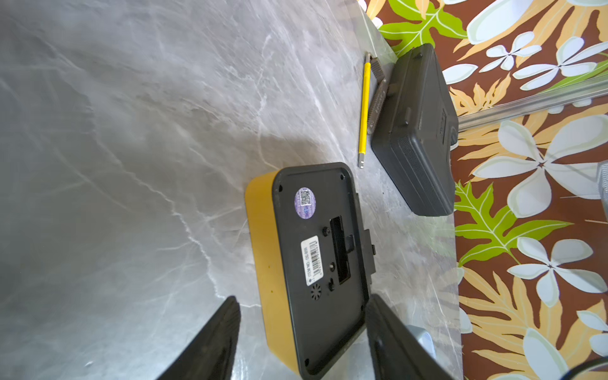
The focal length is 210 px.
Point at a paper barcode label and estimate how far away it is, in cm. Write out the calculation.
Pixel: (312, 259)
Edges: (308, 238), (315, 281)
Size in the image = sqrt((315 - 308)^2 + (281 - 238)^2) = 44 px
Physical size: about 3.2 cm
Distance = focal length * physical size / size in the image = 210 * 3.2 / 44 = 15.3 cm
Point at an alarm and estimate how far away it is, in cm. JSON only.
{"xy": [315, 322], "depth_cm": 16.4}
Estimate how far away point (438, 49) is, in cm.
45.6
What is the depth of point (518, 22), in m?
0.39
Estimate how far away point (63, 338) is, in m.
0.10
